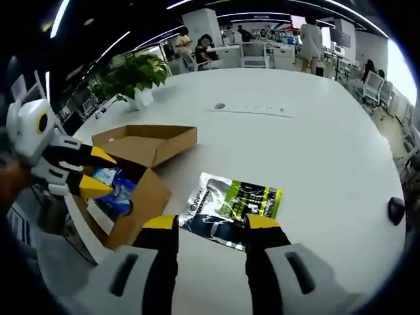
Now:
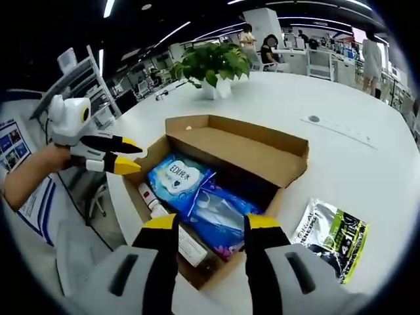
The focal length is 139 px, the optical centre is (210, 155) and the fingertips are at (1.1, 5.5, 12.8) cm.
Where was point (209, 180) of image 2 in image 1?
[118, 176]
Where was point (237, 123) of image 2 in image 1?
[146, 127]
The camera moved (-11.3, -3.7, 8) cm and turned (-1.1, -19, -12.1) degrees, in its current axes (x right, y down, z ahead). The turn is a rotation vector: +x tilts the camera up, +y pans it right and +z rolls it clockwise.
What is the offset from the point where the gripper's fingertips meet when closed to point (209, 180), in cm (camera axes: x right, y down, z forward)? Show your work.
In image 1: (118, 176)
Lens distortion: too large to triangulate
Depth by eye ≈ 23.1 cm
Right of the camera ≈ -0.2 cm
Down from the camera ≈ 4.4 cm
From the fingertips = (right, down, depth) - fingertips = (-0.2, 4.4, 23.1) - (1.1, 5.5, 12.8) = (-1.3, -1.1, 10.3) cm
If I closed now, would that point be between the fingertips? no
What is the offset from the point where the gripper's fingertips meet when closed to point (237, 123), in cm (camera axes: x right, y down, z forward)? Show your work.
In image 1: (146, 127)
Lens distortion: too large to triangulate
Depth by eye ≈ 35.0 cm
Right of the camera ≈ 6.9 cm
Down from the camera ≈ -8.2 cm
From the fingertips = (right, down, depth) - fingertips = (6.9, -8.2, 35.0) - (1.1, 5.5, 12.8) = (5.8, -13.7, 22.2) cm
If I closed now, would that point be between the fingertips? no
